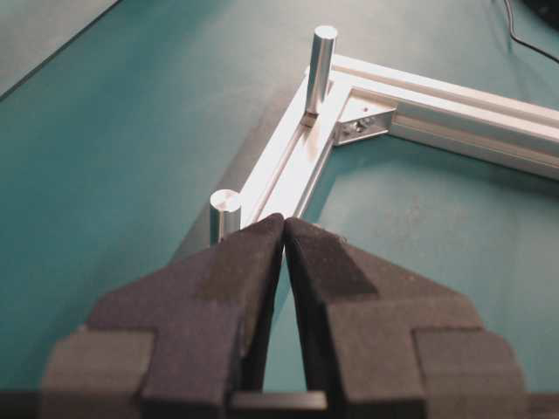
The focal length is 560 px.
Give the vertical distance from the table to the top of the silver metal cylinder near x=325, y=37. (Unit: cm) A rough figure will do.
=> 8 centimetres.
